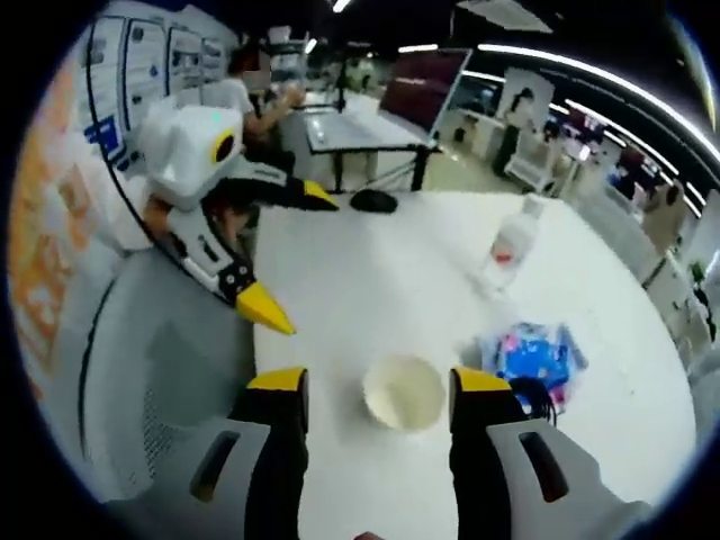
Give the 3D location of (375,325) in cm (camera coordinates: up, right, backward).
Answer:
(-8.3, 0.2, -30.4)

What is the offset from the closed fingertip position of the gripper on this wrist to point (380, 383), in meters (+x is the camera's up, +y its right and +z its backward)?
(-0.049, -0.005, -0.059)

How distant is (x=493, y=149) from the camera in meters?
3.290

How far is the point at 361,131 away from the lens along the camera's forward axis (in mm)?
483

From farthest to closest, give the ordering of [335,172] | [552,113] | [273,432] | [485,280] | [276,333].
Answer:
[552,113] > [335,172] > [485,280] > [276,333] > [273,432]

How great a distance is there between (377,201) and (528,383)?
42.8cm

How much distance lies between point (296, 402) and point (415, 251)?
1.212 ft

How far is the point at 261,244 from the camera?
0.385 m

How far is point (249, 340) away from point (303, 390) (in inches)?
9.58

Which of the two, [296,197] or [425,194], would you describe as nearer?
[296,197]

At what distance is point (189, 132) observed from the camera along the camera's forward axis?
0.326 ft

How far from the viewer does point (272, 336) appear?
26.9 cm

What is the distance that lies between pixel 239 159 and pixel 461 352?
1.114ft

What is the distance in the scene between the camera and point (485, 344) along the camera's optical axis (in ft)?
0.888

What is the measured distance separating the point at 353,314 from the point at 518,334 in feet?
0.806

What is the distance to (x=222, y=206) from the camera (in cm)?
19.8

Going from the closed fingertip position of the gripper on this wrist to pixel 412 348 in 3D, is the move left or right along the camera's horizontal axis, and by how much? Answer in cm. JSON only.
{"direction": "right", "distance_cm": 3.7}

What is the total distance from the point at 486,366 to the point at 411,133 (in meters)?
0.489

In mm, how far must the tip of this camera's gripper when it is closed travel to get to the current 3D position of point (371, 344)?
163

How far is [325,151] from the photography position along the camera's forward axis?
1.311 ft

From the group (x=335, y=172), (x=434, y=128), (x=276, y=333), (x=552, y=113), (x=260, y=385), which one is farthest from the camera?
(x=552, y=113)

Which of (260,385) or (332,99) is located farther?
(332,99)

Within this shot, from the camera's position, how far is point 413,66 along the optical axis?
486mm

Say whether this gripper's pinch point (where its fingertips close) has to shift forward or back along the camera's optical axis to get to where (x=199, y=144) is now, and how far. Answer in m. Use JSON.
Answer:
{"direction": "back", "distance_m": 0.020}

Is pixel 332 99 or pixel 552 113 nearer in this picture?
pixel 332 99

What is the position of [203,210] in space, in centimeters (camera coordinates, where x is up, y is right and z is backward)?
(4.0, -13.2, -14.7)

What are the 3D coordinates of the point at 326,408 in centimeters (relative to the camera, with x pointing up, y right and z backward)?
(-15.7, -5.0, -21.7)
